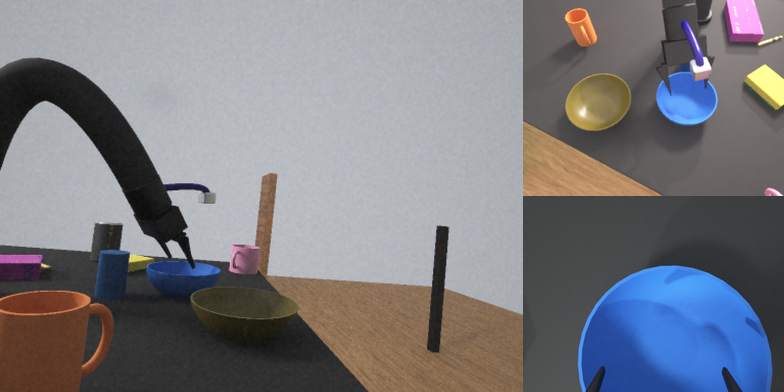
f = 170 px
Which one is deeper in the image, pixel <669, 288> or pixel <585, 250>?
pixel <585, 250>
Can you estimate how far pixel <679, 233> is from the bowl near <674, 335>? In inches, please. Leave out the unit.
4.6
Is the gap between the camera and the bowl near <674, 335> smaller than 17 inches? Answer yes or no.
yes
Under 10 inches from the camera, pixel <599, 303>? Answer yes or no.
yes
I want to know how far pixel <629, 331> is from the camera. In inches, please. Leave out the unit.
7.1
What distance is pixel <679, 233> from the camera at? In inches, please. Leave out the unit.
7.7
Find the depth of pixel <681, 260>. In inches, please. Leave out the unit.
7.6
